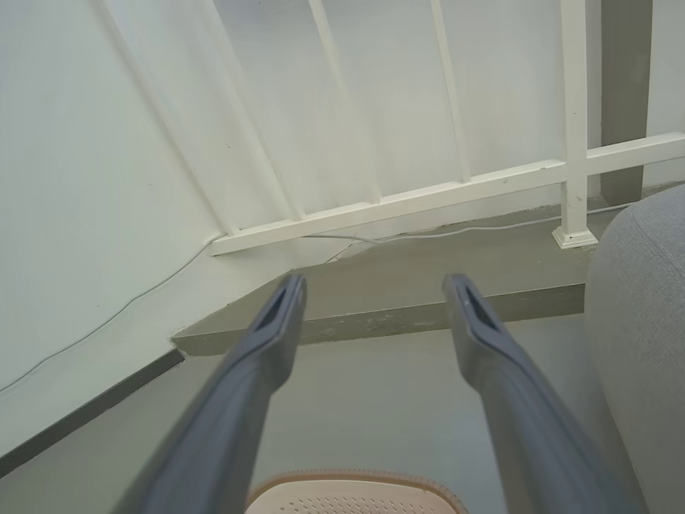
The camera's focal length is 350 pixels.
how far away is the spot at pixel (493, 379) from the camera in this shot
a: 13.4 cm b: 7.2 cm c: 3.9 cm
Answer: b: 7.2 cm
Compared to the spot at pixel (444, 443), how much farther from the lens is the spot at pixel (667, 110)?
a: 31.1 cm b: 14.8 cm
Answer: b: 14.8 cm
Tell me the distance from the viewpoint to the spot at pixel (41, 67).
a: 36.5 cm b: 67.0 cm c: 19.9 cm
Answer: b: 67.0 cm
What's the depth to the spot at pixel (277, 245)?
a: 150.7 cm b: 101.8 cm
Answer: b: 101.8 cm
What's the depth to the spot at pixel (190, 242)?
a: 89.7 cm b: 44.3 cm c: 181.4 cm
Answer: a: 89.7 cm
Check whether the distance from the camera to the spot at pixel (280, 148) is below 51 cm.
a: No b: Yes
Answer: a: No
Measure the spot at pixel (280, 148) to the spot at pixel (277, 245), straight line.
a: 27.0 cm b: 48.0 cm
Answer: a: 27.0 cm
